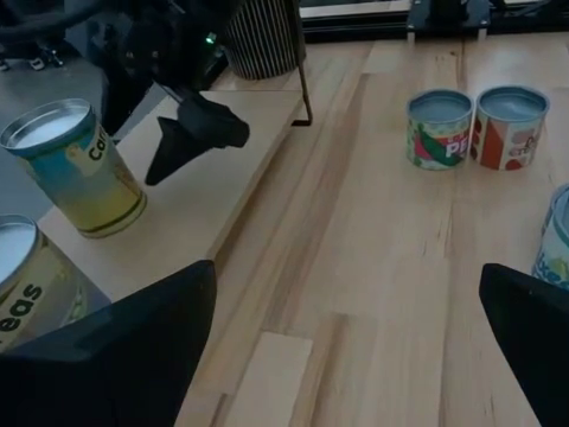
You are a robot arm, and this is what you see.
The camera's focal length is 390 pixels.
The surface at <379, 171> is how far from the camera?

16.0 inches.

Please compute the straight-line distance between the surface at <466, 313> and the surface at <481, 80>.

14.1 inches.

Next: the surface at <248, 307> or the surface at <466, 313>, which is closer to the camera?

The surface at <466, 313>.

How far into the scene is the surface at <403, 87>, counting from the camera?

20.3 inches.

